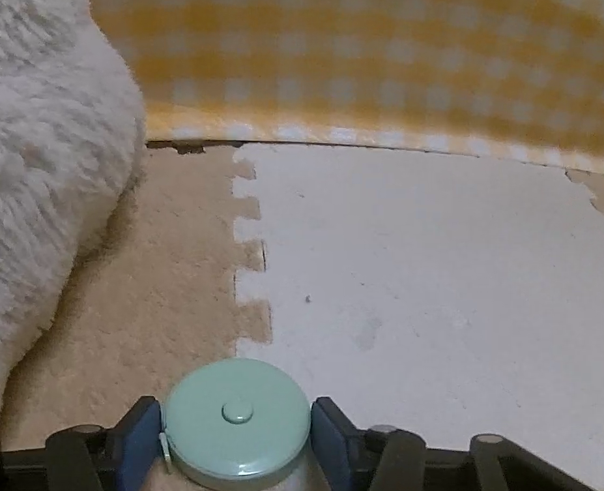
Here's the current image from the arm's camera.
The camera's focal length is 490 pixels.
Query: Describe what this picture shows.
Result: A gripper holds a round mint-green object above beige and white foam mats, with fluffy pale plush material on the left and yellow checked fabric at the back.
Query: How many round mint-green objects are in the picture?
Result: Just one
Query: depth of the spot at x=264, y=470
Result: 5.2 inches.
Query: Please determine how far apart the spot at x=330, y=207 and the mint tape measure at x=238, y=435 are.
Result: 6.9 inches.
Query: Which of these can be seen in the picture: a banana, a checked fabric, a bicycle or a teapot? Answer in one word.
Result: Fabric
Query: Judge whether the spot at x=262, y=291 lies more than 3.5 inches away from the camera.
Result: Yes.
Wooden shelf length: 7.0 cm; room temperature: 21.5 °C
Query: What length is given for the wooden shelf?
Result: 7.0 cm
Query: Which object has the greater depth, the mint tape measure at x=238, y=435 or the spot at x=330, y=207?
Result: The spot at x=330, y=207.
